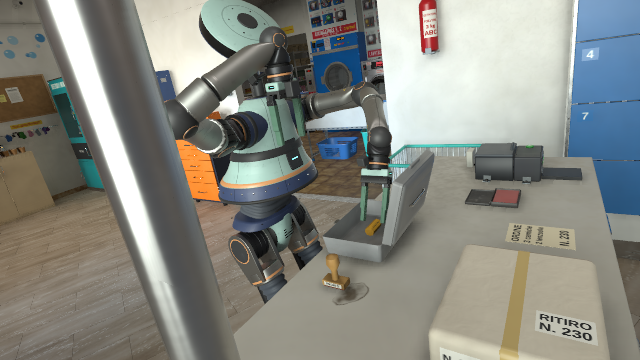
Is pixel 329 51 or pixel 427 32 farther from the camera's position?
pixel 329 51

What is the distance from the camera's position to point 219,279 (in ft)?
8.425

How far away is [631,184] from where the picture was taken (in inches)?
75.56

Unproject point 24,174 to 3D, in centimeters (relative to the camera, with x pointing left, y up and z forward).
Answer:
(414.7, 7.7, 487.1)

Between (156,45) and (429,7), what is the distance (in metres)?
3.396

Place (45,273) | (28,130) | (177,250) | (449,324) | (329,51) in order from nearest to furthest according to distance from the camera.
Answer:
(177,250), (449,324), (45,273), (28,130), (329,51)

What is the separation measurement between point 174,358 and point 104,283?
10.461 ft

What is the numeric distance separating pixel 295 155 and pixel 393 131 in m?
1.971

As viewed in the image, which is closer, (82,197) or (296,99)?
(296,99)

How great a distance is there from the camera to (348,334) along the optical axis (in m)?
0.645

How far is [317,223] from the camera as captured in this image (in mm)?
3202

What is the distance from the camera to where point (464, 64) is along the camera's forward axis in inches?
100.30

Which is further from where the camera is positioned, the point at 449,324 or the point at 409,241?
the point at 409,241

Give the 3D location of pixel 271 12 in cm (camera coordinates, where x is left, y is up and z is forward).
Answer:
(117.1, 404.3, 837.8)

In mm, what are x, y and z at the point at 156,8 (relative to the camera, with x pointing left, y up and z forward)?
(1918, 2012, 4072)

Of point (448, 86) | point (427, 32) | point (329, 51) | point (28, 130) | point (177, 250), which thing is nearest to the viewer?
point (177, 250)

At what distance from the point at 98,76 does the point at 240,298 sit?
93.64 inches

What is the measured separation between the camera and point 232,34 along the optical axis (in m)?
1.067

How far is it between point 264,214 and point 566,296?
96.5cm

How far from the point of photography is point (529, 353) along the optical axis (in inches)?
17.96

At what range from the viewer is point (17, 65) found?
5101 mm

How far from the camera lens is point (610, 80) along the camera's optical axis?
1814 millimetres

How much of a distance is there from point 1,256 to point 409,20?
15.217ft
